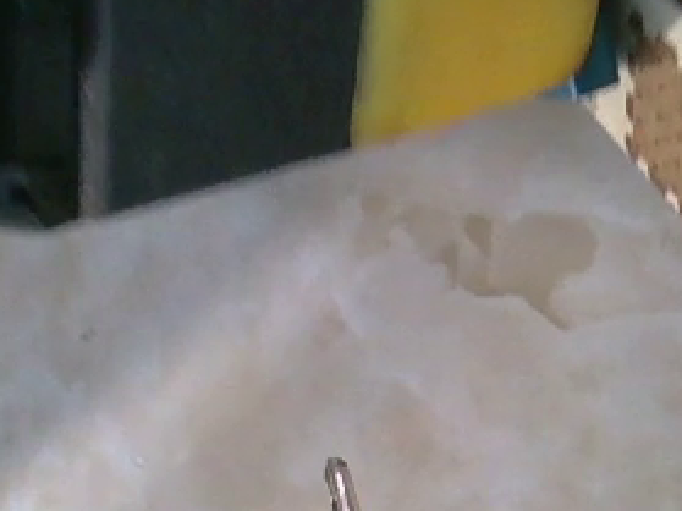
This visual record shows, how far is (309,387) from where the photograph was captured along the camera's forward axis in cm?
26.0

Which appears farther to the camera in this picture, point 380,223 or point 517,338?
point 380,223

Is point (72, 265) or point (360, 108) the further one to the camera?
point (72, 265)

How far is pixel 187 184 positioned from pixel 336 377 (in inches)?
5.58

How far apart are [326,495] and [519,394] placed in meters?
0.057

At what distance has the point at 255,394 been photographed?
27.0 centimetres

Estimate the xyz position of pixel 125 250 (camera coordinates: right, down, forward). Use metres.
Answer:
(-0.072, -0.001, 0.331)

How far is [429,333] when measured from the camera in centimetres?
24.6

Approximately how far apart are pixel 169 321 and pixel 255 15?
0.198 meters

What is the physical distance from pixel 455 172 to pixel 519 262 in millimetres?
37

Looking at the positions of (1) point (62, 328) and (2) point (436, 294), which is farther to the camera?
(1) point (62, 328)

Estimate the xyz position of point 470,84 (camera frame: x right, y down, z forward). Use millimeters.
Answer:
(17, -22, 126)

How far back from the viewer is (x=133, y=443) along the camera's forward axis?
0.289 metres

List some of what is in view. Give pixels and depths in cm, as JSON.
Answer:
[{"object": "faint darker blotch", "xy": [502, 250], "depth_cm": 24.4}]

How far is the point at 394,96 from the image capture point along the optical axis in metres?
0.120

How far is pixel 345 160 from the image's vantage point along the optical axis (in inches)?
11.46

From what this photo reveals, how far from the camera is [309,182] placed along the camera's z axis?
0.296m

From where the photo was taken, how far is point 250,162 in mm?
121
